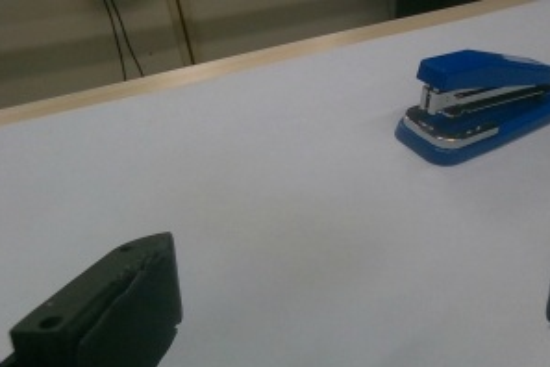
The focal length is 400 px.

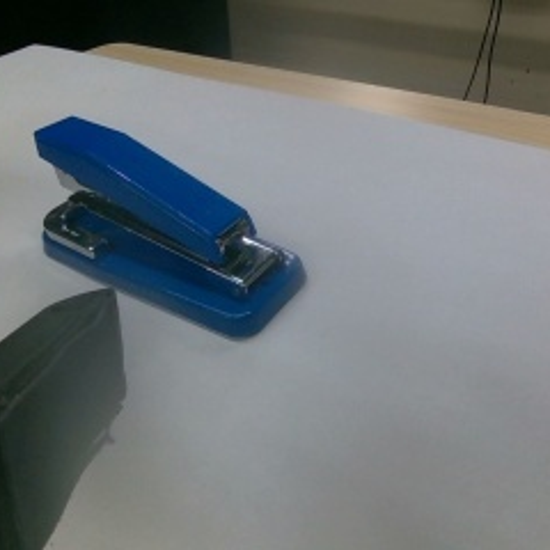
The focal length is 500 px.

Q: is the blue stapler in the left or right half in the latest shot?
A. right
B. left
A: B
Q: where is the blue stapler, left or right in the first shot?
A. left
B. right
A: B
